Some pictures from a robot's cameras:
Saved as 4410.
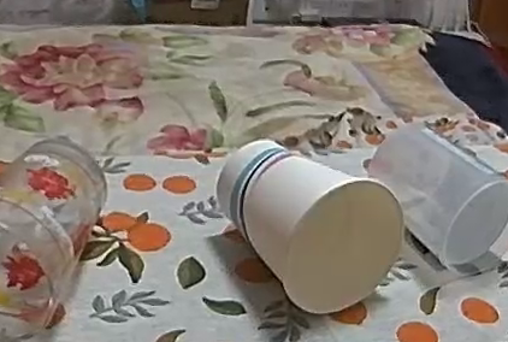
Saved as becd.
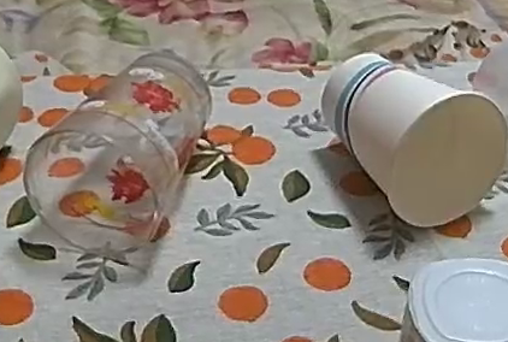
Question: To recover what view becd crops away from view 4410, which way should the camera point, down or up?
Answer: up

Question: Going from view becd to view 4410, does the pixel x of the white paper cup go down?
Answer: yes

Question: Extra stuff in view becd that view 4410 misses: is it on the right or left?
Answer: left

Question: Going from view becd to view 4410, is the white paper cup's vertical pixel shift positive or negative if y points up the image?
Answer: negative

